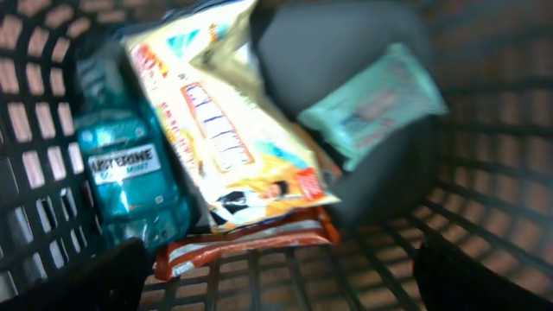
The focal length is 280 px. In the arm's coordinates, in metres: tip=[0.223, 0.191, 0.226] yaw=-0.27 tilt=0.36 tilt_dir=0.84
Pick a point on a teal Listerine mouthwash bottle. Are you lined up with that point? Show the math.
Teal Listerine mouthwash bottle: pixel (144, 211)
Where the gripper would land: (248, 171)
Error right in the image: about -0.093 m
Error up in the image: about -0.039 m
Image right, in the arm's axes = (cos(yaw), sin(yaw)) = (cos(-0.27), sin(-0.27)) = (0.964, -0.267)
Image up, in the arm's axes = (-sin(yaw), cos(yaw)) = (0.267, 0.964)
Move = error right * image right + error up * image up = -0.093 * (0.964, -0.267) + (-0.039) * (0.267, 0.964) = (-0.100, -0.013) m
New position = tip + move = (0.223, 0.191) + (-0.100, -0.013) = (0.123, 0.178) m
Distance to move = sqrt((-0.100)^2 + (-0.013)^2) = 0.101 m
Lined up (within 0.02 m)? 0.101 >= 0.02, so no
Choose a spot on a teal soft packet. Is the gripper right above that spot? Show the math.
Teal soft packet: pixel (389, 96)
Where the gripper would land: (248, 171)
Error right in the image: about 0.142 m
Error up in the image: about 0.068 m
Image right, in the arm's axes = (cos(yaw), sin(yaw)) = (cos(-0.27), sin(-0.27)) = (0.964, -0.267)
Image up, in the arm's axes = (-sin(yaw), cos(yaw)) = (0.267, 0.964)
Move = error right * image right + error up * image up = 0.142 * (0.964, -0.267) + 0.068 * (0.267, 0.964) = (0.155, 0.028) m
New position = tip + move = (0.223, 0.191) + (0.155, 0.028) = (0.378, 0.219) m
Distance to move = sqrt(0.155^2 + 0.028^2) = 0.158 m
Lined up (within 0.02 m)? 0.158 >= 0.02, so no
